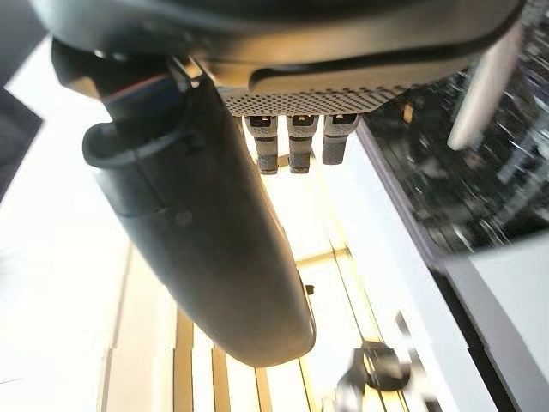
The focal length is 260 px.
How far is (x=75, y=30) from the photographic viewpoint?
41mm

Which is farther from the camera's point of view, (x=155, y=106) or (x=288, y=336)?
(x=288, y=336)

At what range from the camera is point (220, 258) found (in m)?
0.063

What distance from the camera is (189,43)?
4.3 centimetres

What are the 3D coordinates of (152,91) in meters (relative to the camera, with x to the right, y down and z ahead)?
(-0.022, -0.022, 0.047)

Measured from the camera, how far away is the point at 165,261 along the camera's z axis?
6.4 centimetres

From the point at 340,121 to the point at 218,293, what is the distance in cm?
9.8

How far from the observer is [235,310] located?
76 millimetres

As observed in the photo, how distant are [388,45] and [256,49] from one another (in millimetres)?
23

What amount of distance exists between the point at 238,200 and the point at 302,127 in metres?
0.106

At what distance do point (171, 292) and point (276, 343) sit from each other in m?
0.040

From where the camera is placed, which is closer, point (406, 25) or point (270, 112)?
point (406, 25)

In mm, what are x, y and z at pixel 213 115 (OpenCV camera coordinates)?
(-12, -20, 52)

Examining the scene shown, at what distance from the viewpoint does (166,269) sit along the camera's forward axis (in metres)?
0.066

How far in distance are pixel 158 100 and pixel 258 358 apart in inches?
3.28

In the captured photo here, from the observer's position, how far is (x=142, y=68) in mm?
46

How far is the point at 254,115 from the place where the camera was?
0.094 m

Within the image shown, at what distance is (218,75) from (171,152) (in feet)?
0.060

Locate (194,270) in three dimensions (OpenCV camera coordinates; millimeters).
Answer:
(-20, 14, 65)

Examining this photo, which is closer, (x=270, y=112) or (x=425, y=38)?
(x=425, y=38)

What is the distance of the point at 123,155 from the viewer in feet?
0.167
